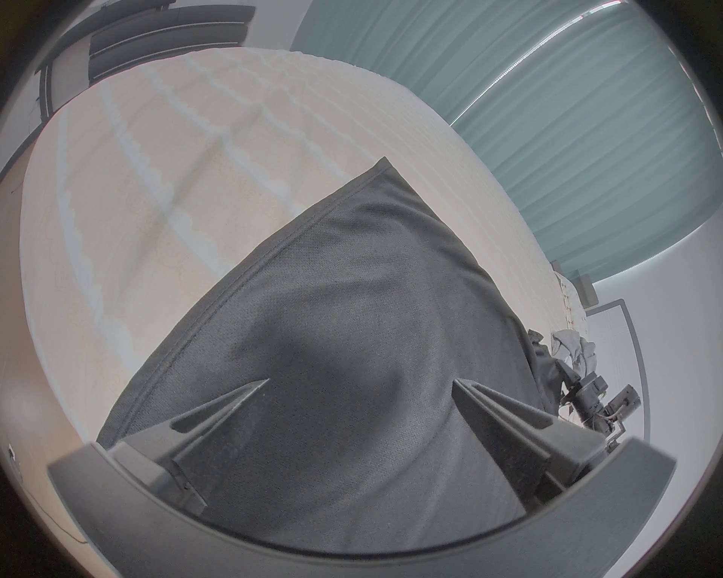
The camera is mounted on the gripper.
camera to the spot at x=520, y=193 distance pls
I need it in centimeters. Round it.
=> 104 centimeters or so.
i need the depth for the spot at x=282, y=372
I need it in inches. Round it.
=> Maybe 4 inches.
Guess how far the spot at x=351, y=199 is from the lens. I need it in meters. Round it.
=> 0.18 meters, roughly.
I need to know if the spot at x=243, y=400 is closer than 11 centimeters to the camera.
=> yes
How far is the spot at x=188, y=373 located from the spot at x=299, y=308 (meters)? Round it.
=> approx 0.08 meters
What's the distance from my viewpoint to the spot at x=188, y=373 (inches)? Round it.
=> Close to 3 inches.
